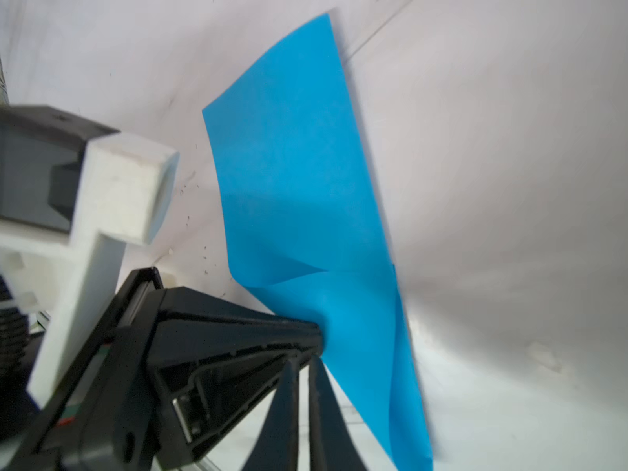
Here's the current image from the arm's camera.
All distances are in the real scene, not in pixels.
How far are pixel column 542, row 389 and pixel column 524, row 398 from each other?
7 mm
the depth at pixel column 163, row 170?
80 mm
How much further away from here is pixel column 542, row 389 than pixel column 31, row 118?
35 mm
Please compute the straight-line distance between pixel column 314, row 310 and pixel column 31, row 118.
129 mm
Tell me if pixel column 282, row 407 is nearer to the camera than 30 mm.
no
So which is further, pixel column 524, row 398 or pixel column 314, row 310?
pixel column 314, row 310
